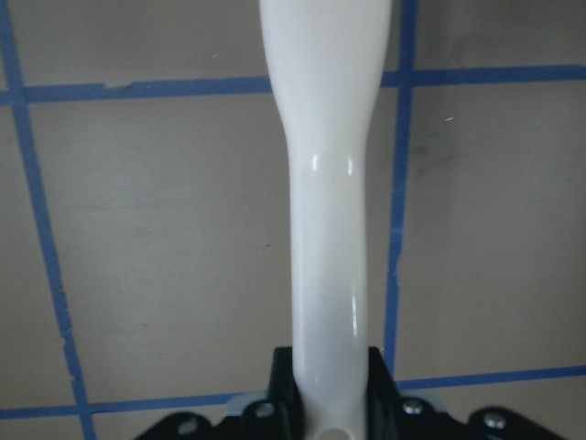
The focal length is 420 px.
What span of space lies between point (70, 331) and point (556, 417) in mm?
414

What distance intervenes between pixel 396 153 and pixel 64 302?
0.26m

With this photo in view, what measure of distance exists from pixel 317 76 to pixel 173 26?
177 mm

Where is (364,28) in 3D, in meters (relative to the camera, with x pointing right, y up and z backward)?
(0.019, 0.053, -0.119)

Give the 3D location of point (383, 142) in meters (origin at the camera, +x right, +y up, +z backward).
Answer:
(0.057, 0.051, -0.287)

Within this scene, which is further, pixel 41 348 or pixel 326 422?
pixel 41 348

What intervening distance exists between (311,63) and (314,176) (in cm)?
3.1

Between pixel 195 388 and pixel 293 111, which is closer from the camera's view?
pixel 293 111

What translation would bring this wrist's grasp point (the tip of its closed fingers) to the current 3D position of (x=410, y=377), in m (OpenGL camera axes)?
(0.082, -0.072, -0.190)

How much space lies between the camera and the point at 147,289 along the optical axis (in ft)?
1.02

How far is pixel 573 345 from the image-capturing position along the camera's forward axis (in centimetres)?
35.0

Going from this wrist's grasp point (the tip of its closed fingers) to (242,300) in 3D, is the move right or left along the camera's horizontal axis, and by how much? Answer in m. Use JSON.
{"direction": "left", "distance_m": 0.053}

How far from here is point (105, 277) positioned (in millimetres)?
305

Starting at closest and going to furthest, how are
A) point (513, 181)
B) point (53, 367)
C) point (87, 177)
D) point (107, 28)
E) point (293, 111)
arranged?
1. point (293, 111)
2. point (107, 28)
3. point (87, 177)
4. point (513, 181)
5. point (53, 367)

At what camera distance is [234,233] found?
30.0 cm

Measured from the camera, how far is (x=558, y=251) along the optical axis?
0.32m

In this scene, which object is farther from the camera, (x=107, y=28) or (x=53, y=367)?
(x=53, y=367)

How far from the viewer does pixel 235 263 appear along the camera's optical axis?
308 millimetres

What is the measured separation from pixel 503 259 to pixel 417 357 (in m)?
0.10

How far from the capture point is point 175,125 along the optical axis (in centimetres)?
27.5

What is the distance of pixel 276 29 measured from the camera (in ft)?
0.39

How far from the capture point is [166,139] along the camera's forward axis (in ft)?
0.91

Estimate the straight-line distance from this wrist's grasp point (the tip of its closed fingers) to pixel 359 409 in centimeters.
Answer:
3.3

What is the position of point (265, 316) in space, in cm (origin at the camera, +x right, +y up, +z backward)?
(-2.5, -7.6, -32.3)

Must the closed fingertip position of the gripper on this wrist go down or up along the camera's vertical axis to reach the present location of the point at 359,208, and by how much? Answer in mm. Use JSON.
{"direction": "up", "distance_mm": 63}

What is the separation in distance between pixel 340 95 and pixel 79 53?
21.1 centimetres

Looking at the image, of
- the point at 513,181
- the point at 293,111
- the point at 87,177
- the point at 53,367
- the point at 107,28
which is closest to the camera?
the point at 293,111
